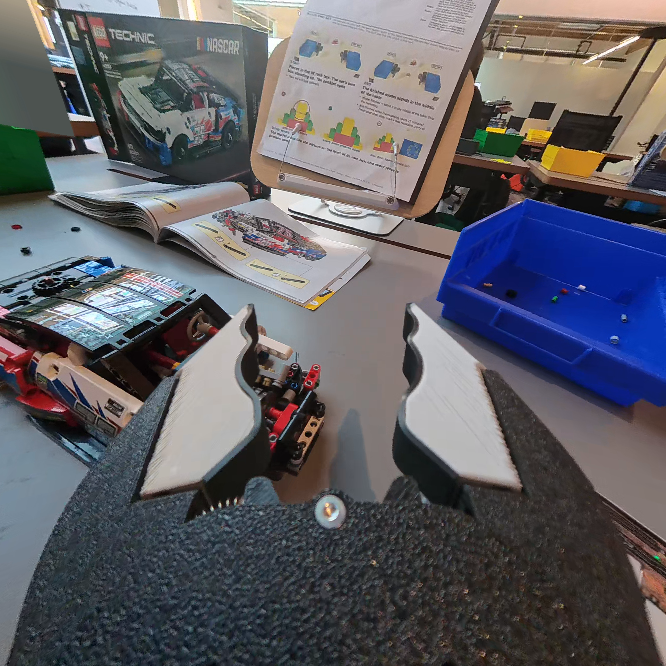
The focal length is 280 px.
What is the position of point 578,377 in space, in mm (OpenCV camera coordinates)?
(233, 43, 265)

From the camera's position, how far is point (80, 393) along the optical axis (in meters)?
0.157

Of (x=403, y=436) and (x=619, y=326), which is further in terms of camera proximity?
(x=619, y=326)

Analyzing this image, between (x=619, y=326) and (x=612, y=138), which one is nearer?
(x=619, y=326)

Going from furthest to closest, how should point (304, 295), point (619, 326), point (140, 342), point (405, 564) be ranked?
point (619, 326), point (304, 295), point (140, 342), point (405, 564)

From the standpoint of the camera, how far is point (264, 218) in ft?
1.496

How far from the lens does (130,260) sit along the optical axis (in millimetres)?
354

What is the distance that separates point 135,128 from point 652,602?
1008 millimetres

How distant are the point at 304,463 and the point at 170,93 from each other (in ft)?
2.457

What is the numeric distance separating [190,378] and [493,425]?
3.46 inches

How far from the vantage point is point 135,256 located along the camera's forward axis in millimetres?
365

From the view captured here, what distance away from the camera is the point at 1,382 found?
7.30 inches

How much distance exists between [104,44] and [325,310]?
753mm

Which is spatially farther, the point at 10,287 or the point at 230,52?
the point at 230,52

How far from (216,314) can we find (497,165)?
164.0 cm

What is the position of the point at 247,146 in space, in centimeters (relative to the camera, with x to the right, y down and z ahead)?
(-16.7, -36.6, 54.9)

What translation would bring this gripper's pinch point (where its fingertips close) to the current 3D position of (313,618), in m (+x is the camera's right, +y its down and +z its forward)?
(-0.002, 0.055, -0.113)

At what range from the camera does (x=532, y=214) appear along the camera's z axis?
452mm

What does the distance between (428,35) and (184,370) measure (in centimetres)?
61.4

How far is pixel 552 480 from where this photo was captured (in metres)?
0.061

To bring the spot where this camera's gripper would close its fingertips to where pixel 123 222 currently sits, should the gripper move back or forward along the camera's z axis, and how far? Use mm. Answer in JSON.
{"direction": "forward", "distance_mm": 258}

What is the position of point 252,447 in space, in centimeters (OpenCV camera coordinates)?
(-2.0, 2.8, 6.9)

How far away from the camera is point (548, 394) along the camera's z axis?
26.0cm

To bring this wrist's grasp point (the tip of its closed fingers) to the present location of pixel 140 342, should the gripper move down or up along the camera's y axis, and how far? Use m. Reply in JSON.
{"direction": "down", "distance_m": 0.020}

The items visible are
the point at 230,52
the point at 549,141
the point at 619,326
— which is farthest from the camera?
the point at 549,141

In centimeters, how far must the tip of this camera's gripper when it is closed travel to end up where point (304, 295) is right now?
19.1

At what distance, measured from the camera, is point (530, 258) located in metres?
0.474
